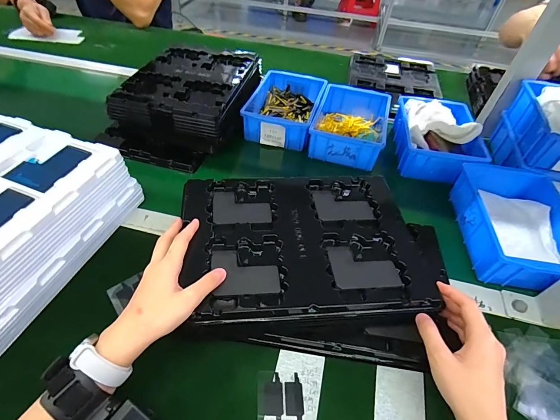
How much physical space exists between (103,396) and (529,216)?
0.627 m

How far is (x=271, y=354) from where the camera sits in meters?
0.355

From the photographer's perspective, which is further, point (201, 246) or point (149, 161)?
point (149, 161)

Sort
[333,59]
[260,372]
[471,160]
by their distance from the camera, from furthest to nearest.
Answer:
[333,59] > [471,160] > [260,372]

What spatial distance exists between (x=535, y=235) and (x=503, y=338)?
19.1 cm

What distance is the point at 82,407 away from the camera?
0.248 meters

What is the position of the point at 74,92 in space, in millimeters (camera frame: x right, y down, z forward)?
(-1116, -635, 1706)

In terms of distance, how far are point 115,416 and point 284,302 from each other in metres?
0.188

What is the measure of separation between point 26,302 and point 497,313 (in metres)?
0.583

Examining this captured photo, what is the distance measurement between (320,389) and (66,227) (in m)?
0.363

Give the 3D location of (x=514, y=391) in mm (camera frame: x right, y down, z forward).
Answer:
(261, 204, 354)

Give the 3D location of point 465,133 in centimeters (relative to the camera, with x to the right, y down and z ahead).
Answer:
(34.1, -13.9, 61.5)

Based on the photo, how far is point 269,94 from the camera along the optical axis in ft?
2.476

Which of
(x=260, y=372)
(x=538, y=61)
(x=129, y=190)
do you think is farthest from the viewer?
(x=538, y=61)

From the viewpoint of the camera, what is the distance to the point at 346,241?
40.2 centimetres

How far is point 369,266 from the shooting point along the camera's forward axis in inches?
15.03

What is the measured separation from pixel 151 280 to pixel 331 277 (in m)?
0.197

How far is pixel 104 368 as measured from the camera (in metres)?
0.268

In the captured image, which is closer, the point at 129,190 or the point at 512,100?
the point at 129,190

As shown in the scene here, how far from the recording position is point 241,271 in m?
0.363

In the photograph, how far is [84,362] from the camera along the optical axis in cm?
25.8

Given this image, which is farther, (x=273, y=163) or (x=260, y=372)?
(x=273, y=163)

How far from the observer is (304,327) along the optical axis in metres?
0.348
